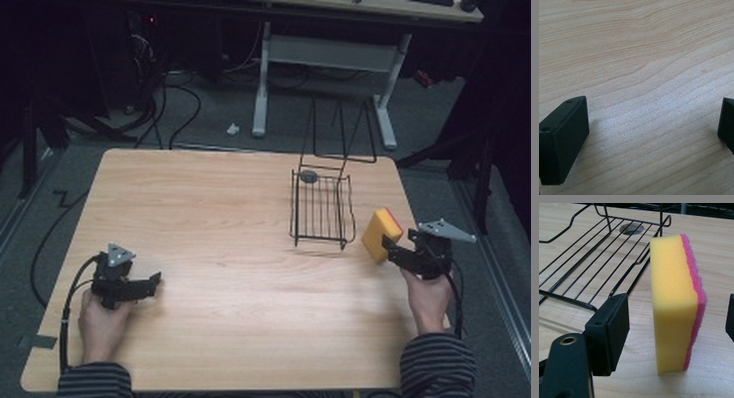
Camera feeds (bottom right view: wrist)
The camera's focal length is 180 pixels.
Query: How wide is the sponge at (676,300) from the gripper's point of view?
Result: The sponge at (676,300) measures 28 mm across.
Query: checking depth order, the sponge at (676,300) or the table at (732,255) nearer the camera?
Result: The nearer to the camera, of the sponge at (676,300) and the table at (732,255), is the sponge.
